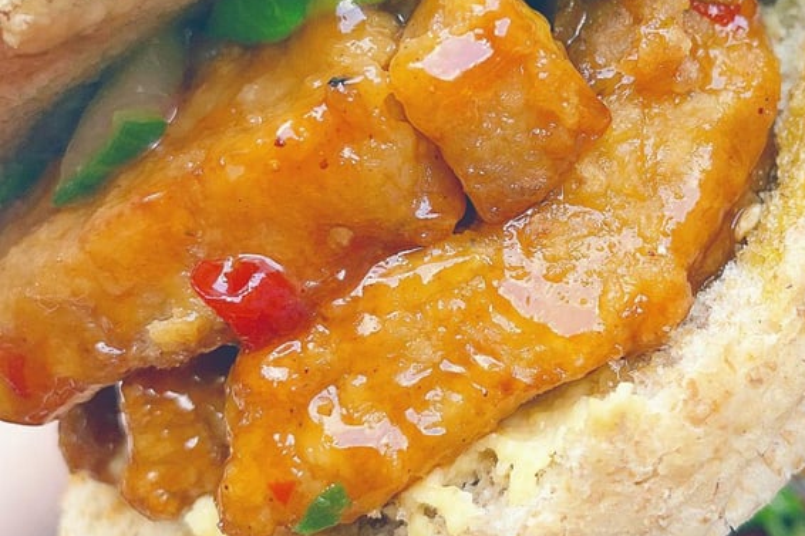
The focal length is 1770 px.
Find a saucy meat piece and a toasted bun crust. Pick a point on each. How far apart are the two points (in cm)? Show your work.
Saucy meat piece: at (518, 272), depth ~ 20.0 cm
Toasted bun crust: at (602, 428), depth ~ 19.4 cm
Difference across the image ~ 1.9 cm
Depth difference = 20.0 - 19.4 = 0.6 cm
Distance = sqrt(difference across the image**2 + depth difference**2) = sqrt(1.9**2 + 0.6**2) = 2.0 cm
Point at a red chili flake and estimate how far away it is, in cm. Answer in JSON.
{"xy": [251, 297], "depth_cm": 20.1}
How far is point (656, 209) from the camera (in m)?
0.20
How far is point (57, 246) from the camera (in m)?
0.20
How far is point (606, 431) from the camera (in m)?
0.19
